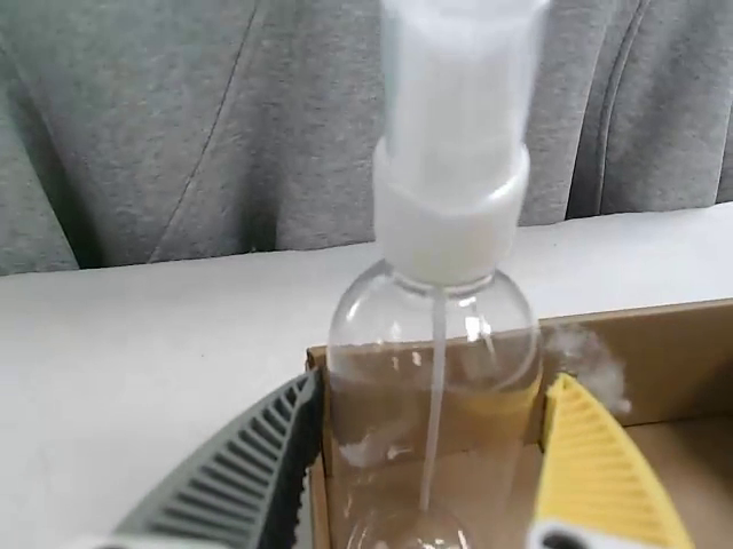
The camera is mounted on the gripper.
From where the picture was taken, pixel (629, 114) is about 34.6 cm away.
From where the picture was taken, pixel (146, 307) is about 28.5 cm away.
From where the picture was taken, pixel (168, 355) is about 25.1 cm away.
From where the picture was taken, pixel (537, 281) is about 29.7 cm away.
From where the picture was taken, pixel (167, 159) is about 30.4 cm away.
